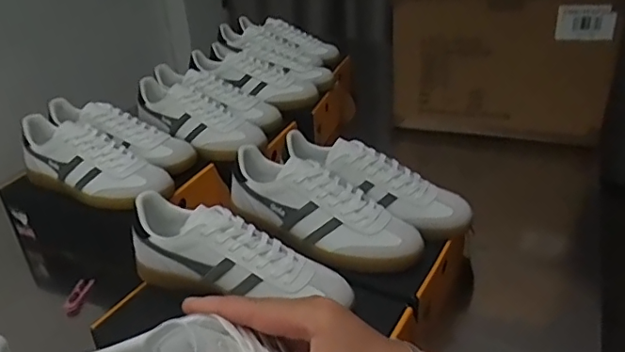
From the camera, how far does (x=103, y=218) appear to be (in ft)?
2.79

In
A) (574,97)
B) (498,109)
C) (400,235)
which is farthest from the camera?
(498,109)

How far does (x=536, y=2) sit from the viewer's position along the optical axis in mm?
1010

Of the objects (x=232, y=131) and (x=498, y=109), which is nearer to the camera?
(x=232, y=131)

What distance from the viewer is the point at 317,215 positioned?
2.269 feet

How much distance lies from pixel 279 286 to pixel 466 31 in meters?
0.81

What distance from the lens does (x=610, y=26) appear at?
1.03m

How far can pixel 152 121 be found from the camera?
100.6 centimetres

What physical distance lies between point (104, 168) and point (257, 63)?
1.472ft

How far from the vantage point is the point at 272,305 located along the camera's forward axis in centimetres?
28.8

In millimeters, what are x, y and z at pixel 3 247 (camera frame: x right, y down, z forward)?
(-802, 184, 1389)

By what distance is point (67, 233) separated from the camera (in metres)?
0.89

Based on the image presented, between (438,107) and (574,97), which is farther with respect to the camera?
(438,107)

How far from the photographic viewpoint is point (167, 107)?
3.268ft

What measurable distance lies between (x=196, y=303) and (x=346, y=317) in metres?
0.08

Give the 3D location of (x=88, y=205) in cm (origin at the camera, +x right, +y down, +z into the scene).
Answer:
(-35.4, 4.7, 84.4)

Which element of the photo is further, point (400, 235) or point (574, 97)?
point (574, 97)

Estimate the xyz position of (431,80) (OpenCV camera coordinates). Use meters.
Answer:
(0.288, -0.231, 1.296)

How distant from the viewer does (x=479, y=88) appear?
4.032ft

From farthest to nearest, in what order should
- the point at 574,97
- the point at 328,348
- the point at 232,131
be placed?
the point at 574,97 → the point at 232,131 → the point at 328,348

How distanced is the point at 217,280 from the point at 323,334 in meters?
0.36

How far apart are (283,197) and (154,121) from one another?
41.7cm

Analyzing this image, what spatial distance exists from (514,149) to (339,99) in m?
0.45
